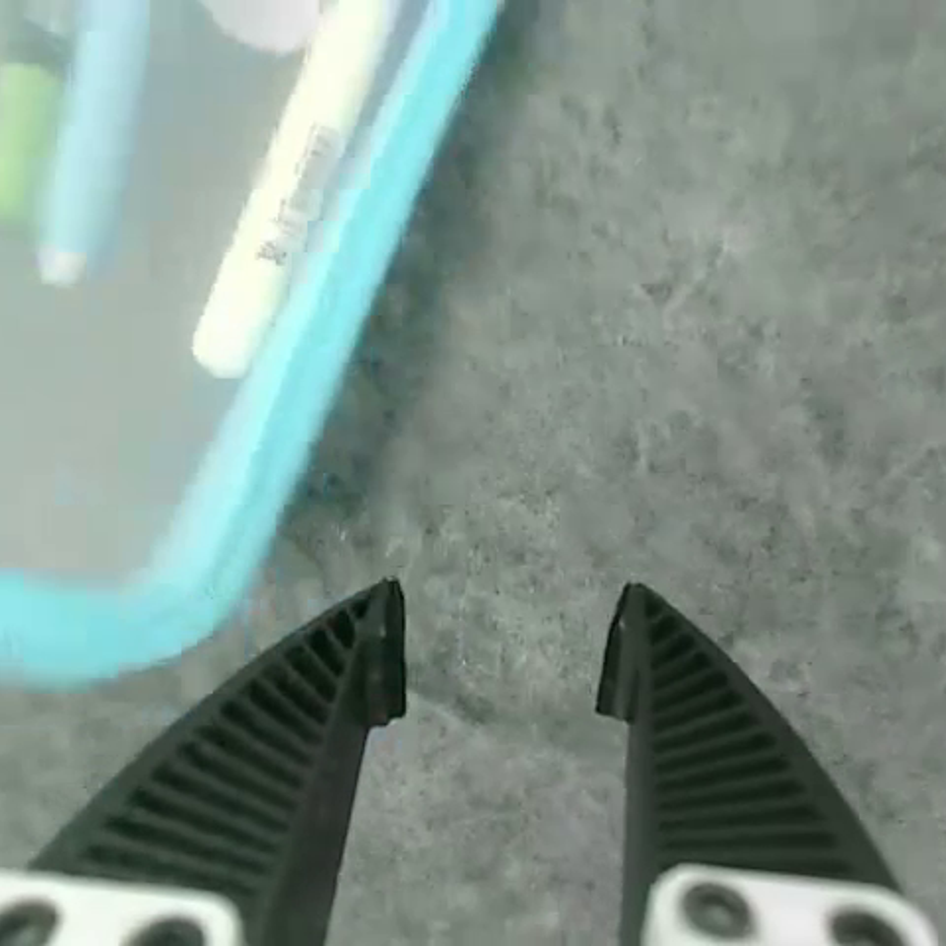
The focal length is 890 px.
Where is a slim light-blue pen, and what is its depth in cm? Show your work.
Location: (113, 40)
Edges: (59, 134), (133, 148)
Size in the image = sqrt((133 - 59)**2 + (148 - 134)**2) = 75 px
Physical size ~ 1.5 cm
Depth = focal length * physical size / size in the image = 890 * 1.5 / 75 = 17.8 cm
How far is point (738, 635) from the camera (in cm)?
20.7
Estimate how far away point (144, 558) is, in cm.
18.9
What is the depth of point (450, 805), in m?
0.202
